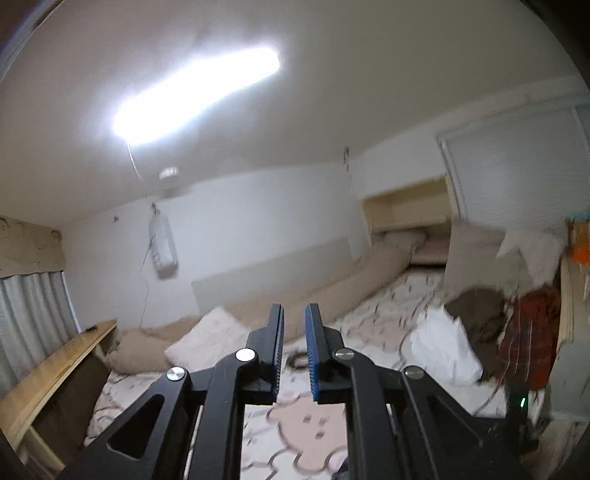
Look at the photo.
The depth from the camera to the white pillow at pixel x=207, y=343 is 86.7 cm.
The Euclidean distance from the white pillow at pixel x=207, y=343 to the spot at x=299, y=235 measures 94.0 cm.
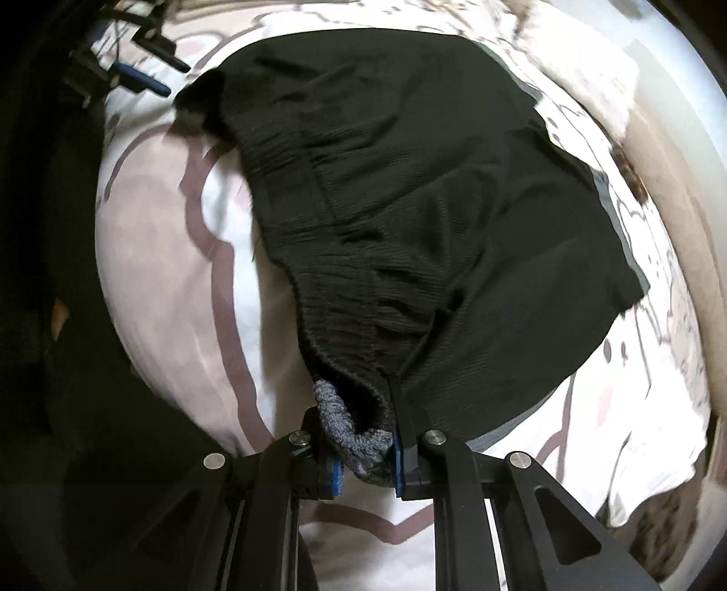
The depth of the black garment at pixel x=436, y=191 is 14.0 cm.
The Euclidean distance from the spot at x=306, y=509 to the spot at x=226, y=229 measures 14.0 cm.
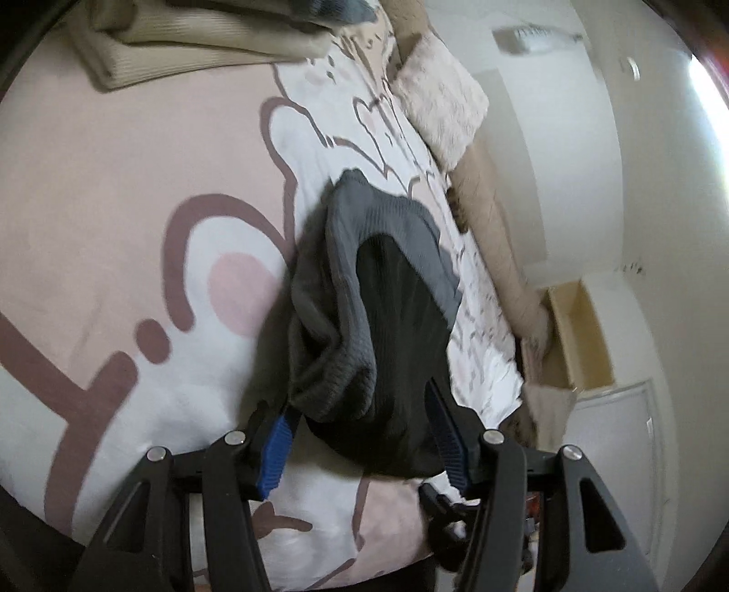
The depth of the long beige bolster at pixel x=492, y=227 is 108.0 cm.
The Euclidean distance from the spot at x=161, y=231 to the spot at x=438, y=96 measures 83.1 cm.
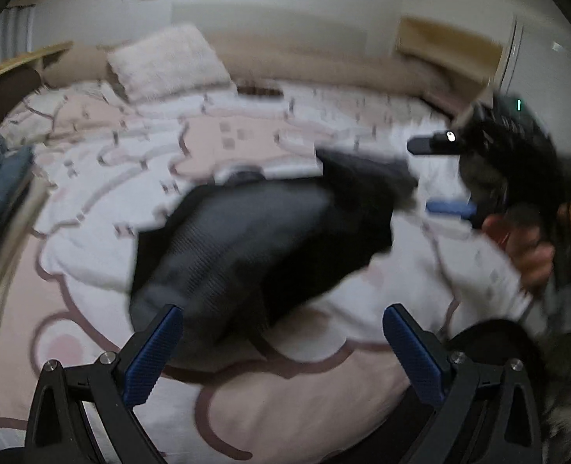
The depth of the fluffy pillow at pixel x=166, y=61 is 57.6 cm.
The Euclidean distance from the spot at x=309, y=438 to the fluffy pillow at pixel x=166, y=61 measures 94.7 cm.
